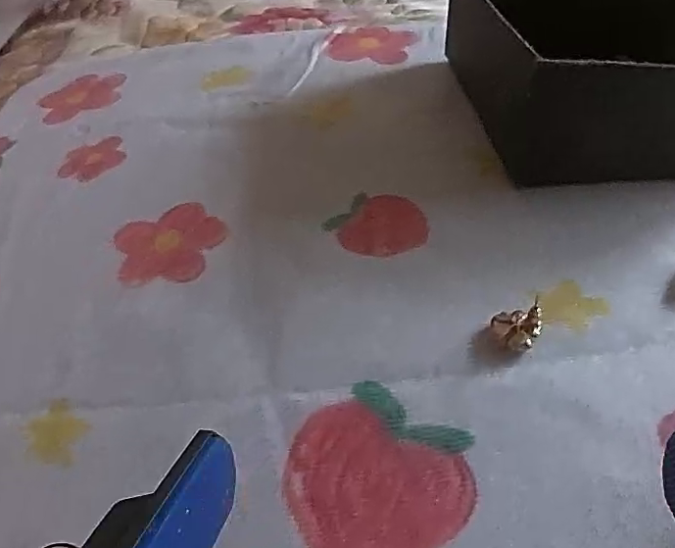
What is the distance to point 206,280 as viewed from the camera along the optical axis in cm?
20.2

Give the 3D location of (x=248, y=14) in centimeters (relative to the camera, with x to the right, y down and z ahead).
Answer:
(-18.8, -49.7, 108.9)

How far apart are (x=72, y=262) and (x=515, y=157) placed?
0.573 feet

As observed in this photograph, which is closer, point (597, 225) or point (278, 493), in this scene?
point (278, 493)

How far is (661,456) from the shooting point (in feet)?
0.468

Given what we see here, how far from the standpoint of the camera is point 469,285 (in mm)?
194

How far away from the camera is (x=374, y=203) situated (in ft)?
0.743

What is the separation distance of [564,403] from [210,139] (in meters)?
0.189

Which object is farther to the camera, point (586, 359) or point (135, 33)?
point (135, 33)

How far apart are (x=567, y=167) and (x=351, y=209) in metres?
0.087

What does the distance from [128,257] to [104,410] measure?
0.065 m

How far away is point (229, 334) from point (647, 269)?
0.476ft

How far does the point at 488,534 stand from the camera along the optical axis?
134 mm

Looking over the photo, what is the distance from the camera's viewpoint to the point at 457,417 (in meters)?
0.159

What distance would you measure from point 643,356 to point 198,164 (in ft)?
0.625

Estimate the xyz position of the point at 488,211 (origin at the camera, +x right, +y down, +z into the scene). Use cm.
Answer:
(5.6, -2.4, 22.0)

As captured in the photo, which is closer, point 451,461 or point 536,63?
point 451,461

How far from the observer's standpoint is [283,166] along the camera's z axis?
247 mm

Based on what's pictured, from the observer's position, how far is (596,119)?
207 mm

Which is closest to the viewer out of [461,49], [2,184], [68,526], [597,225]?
[68,526]

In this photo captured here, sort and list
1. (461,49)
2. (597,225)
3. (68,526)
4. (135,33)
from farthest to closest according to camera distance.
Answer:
(135,33) > (461,49) > (597,225) > (68,526)

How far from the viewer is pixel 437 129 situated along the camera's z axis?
0.865 ft

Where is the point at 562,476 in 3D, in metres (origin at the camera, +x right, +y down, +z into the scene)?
(0.057, 0.053, 0.143)
